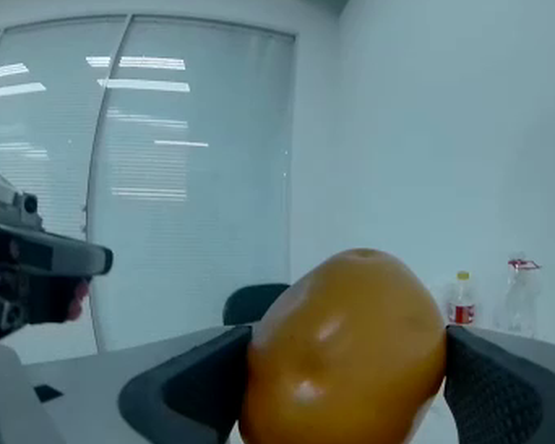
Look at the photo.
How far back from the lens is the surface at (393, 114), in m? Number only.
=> 0.83
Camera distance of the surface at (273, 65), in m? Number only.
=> 1.47
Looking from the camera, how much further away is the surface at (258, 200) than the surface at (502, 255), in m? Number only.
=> 1.06
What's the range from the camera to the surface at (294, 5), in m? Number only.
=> 1.47
